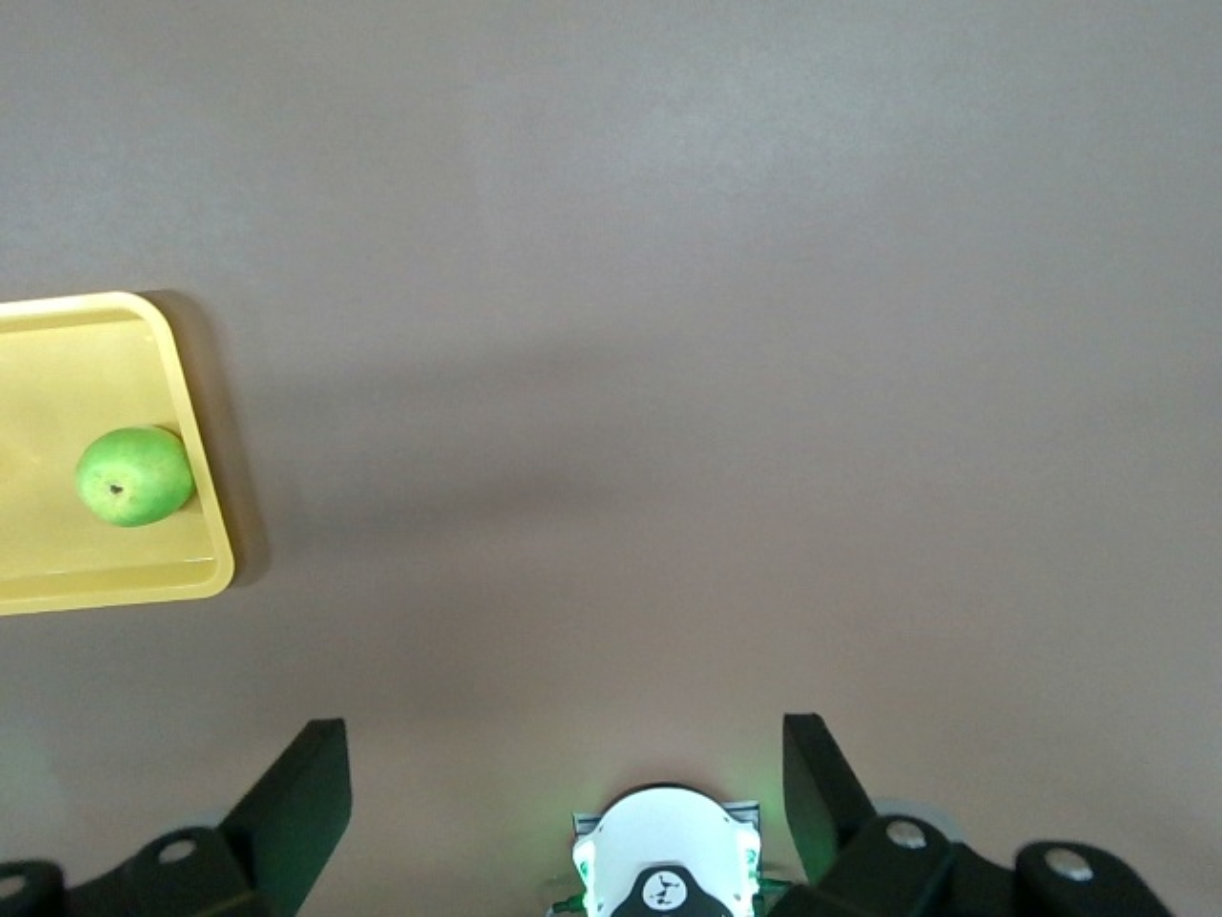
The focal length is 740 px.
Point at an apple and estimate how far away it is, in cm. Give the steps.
Location: (134, 476)
Edges: (121, 430), (145, 525)
Apparent size = sqrt((145 - 121)^2 + (525 - 430)^2) = 98 px
Physical size: about 7.7 cm
Depth = focal length * physical size / apparent size = 740 * 7.7 / 98 = 58.1 cm
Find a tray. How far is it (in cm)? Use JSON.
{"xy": [90, 367], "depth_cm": 60.4}
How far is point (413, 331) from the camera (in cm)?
59.8
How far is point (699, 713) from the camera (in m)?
0.706
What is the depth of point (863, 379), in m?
0.603
